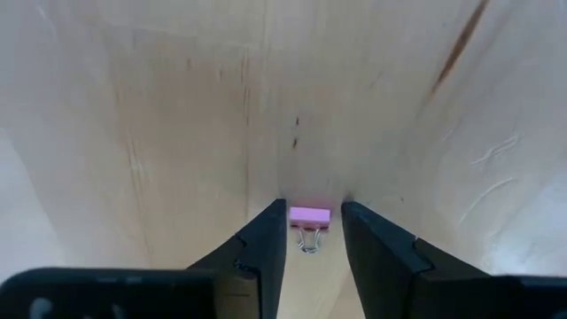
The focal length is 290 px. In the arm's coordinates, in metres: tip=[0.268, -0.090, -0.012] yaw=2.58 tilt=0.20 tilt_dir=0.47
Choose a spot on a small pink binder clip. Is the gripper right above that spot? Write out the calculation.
Small pink binder clip: at (310, 215)
Going straight down, the gripper lands at: (312, 212)
Gap right in the image ≈ 0.000 m
Gap up in the image ≈ 0.000 m
Image right, in the arm's axes = (cos(yaw), sin(yaw)) = (cos(2.58), sin(2.58)) = (-0.846, 0.533)
Image up, in the arm's axes = (-sin(yaw), cos(yaw)) = (-0.533, -0.846)
Move = gap right · image right + gap up · image up = 0.000 · (-0.846, 0.533) + 0.000 · (-0.533, -0.846) = (0.000, 0.000) m
Target = tip + move = (0.268, -0.090) + (0.000, 0.000) = (0.268, -0.090) m
Length of the move = √(0.000² + 0.000²) = 0.000 m
Lined up (within 0.02 m)? 0.000 < 0.02, so yes
